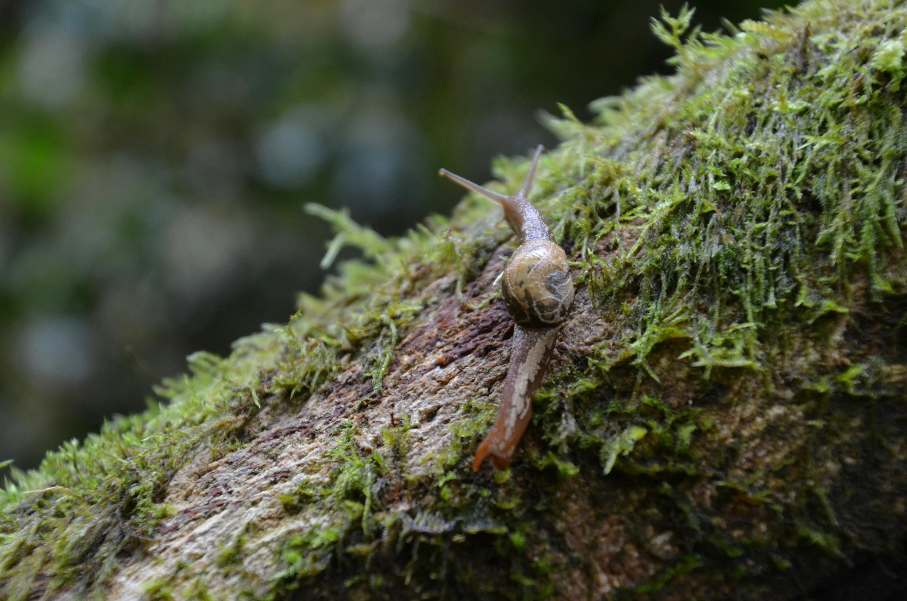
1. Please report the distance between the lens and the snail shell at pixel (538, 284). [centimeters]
~9 cm
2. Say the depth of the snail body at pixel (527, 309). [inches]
~3 in
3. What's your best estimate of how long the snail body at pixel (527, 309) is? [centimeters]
~4 cm
